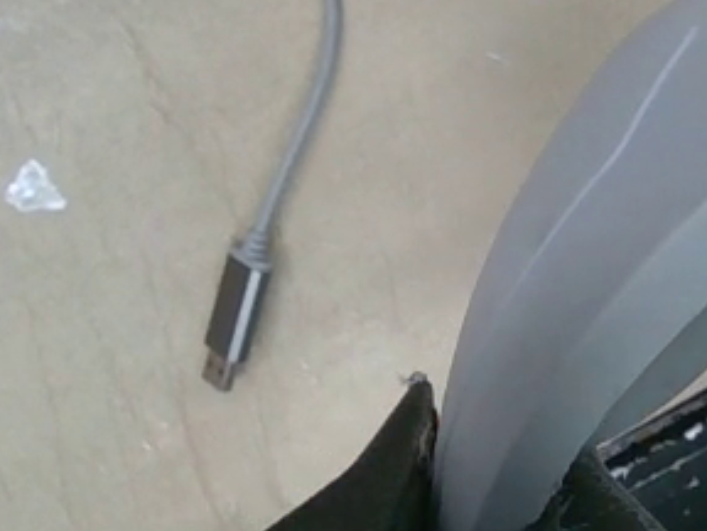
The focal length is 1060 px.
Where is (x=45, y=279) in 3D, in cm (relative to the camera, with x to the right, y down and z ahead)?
(-9.6, 0.4, 36.4)

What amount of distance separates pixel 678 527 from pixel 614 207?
1.111 ft

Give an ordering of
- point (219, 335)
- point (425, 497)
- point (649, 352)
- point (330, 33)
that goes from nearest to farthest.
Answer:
1. point (649, 352)
2. point (425, 497)
3. point (330, 33)
4. point (219, 335)

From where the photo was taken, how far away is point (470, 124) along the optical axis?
349 mm

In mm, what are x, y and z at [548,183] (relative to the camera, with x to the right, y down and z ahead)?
(19, -8, 100)

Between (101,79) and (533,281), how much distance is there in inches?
10.85

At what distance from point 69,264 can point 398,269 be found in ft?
0.345

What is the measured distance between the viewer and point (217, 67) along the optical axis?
0.344 metres

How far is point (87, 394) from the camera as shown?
14.82 inches

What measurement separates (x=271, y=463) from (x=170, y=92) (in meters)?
0.133

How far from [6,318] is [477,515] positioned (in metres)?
0.301

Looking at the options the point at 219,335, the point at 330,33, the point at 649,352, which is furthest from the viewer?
the point at 219,335

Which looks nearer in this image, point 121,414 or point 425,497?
point 425,497

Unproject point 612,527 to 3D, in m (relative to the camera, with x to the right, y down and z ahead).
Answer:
(0.023, 0.023, 0.091)

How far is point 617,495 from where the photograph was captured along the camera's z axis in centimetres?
9.9

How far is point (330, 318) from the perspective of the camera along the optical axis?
1.212 ft

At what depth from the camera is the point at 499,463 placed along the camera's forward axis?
0.091 metres

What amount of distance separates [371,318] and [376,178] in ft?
0.161

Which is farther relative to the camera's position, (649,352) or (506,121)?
(506,121)

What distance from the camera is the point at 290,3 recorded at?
337 mm

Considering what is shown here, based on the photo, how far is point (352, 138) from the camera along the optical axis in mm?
351

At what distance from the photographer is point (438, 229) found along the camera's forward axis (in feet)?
1.181
